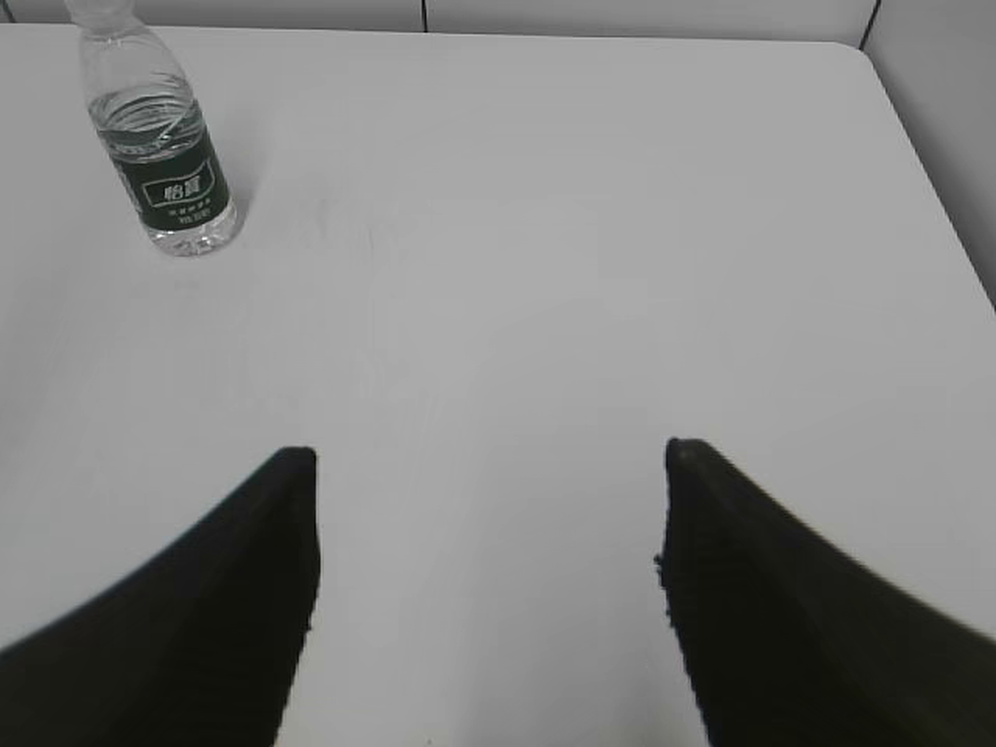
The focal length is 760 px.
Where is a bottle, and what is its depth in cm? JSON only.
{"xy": [165, 157], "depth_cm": 43.4}
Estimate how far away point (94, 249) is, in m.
0.50
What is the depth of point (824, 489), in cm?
39.1
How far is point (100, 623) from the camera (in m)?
0.07
